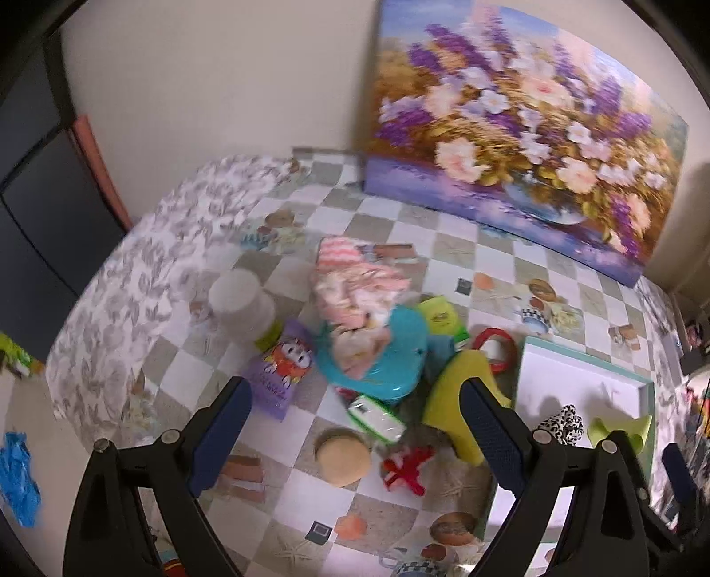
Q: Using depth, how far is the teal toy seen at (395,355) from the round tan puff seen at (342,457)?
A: The distance from the teal toy seen at (395,355) to the round tan puff seen at (342,457) is 12.1 cm.
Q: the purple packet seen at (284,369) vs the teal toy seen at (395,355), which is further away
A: Given the purple packet seen at (284,369) and the teal toy seen at (395,355), the farther one from the lens is the purple packet.
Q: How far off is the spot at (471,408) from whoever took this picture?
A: From the viewpoint of this photo, the spot at (471,408) is 9.7 cm away.
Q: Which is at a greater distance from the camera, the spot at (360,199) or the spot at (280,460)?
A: Of the spot at (360,199) and the spot at (280,460), the camera is farther from the spot at (360,199).
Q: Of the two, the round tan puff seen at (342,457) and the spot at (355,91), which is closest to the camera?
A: Out of the round tan puff seen at (342,457) and the spot at (355,91), closest to the camera is the round tan puff seen at (342,457).
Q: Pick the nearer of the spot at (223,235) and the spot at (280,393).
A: Comparing how far the spot at (223,235) and the spot at (280,393) are from the camera, the nearer is the spot at (280,393).
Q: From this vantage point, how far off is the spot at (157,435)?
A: In camera coordinates, the spot at (157,435) has a depth of 23.9 cm.
